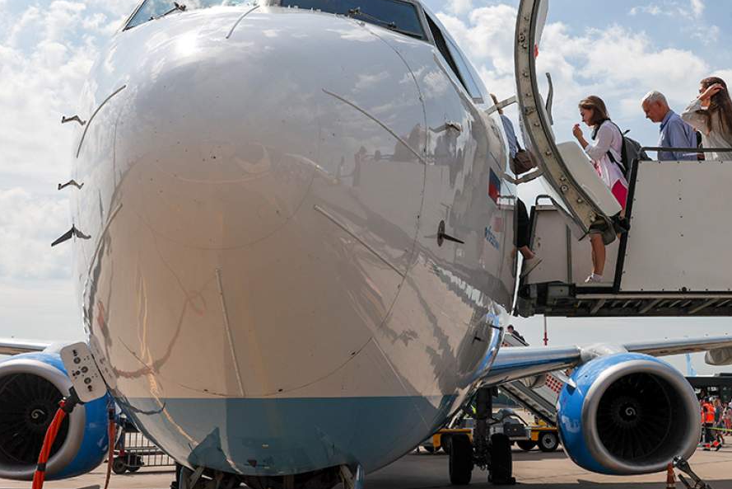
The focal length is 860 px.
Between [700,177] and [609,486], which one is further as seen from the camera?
[609,486]

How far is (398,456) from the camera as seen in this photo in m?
4.87

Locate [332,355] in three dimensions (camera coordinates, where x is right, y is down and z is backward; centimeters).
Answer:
(-14, 47, -362)

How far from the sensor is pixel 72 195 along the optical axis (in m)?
4.11

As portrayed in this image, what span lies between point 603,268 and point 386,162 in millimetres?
2745

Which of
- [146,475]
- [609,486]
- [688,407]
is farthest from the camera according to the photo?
[146,475]

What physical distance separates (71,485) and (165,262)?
10166 millimetres

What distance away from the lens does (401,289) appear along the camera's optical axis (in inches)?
148

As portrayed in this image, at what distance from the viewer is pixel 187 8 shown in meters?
4.59

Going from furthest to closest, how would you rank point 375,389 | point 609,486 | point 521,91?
point 609,486, point 521,91, point 375,389

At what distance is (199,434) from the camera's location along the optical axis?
3.92 m

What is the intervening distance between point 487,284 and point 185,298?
222 centimetres

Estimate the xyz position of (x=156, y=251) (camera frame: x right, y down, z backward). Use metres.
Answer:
(-0.82, 0.03, -3.37)

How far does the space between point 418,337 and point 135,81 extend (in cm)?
172

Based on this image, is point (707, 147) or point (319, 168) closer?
point (319, 168)

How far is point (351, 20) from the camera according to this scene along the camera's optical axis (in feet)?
14.1

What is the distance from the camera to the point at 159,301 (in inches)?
136

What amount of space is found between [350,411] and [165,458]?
53.3 ft

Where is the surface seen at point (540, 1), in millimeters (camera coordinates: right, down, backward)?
(991, -1379, -4816)

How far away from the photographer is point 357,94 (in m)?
3.60

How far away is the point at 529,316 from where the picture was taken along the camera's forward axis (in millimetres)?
7018

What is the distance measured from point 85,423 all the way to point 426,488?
4.83m

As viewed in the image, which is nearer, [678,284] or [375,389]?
[375,389]
